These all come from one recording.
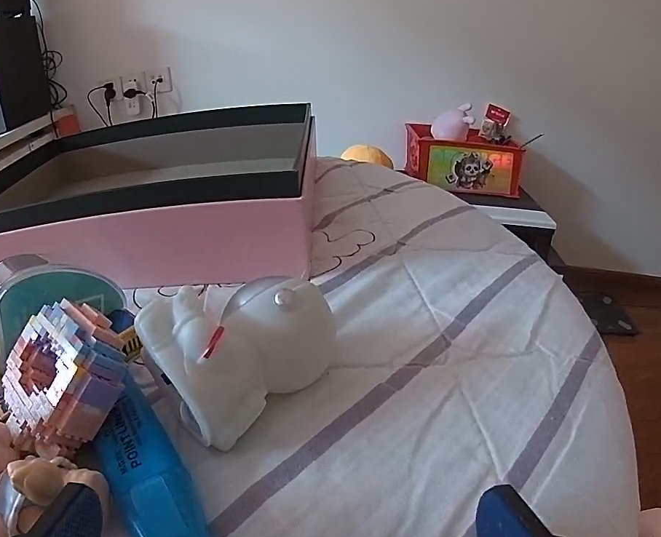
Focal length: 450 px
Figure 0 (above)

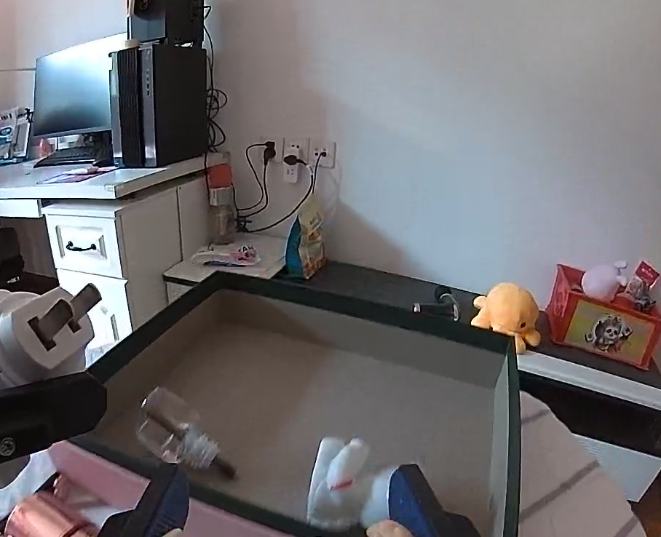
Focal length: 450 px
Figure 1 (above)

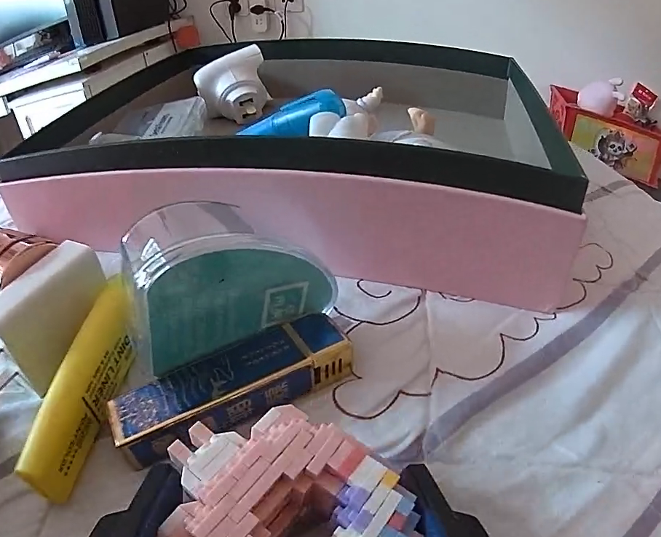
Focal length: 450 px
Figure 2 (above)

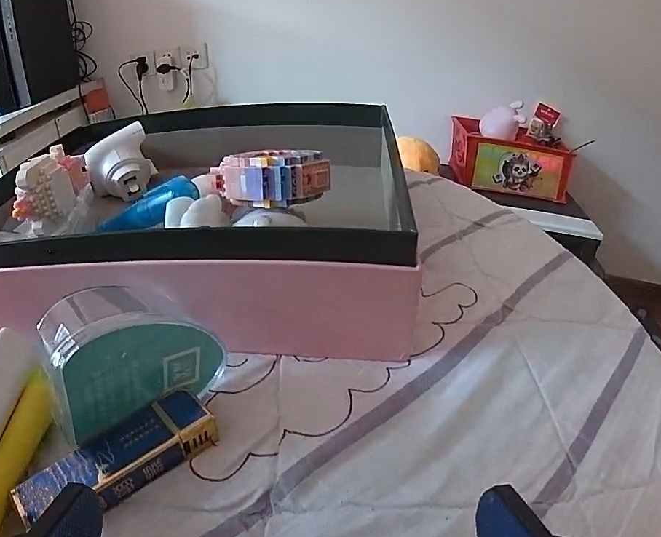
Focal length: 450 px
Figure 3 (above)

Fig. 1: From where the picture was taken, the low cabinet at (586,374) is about 99.1 centimeters away.
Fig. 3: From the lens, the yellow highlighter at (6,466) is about 11.9 centimeters away.
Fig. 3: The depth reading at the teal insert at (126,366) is 13.7 centimeters.
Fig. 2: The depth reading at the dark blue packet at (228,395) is 12.4 centimeters.
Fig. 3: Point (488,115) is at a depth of 117.8 centimeters.
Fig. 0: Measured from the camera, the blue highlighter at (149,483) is 11.2 centimeters away.
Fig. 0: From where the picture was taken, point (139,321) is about 13.5 centimeters away.
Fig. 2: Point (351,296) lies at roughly 17.5 centimeters from the camera.
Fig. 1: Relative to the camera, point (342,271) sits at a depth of 141.6 centimeters.
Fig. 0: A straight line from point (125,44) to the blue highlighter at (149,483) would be 150.2 centimeters long.
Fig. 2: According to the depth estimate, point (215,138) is 16.3 centimeters from the camera.
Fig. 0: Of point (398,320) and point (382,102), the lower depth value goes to point (398,320).
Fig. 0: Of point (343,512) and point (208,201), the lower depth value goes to point (343,512).
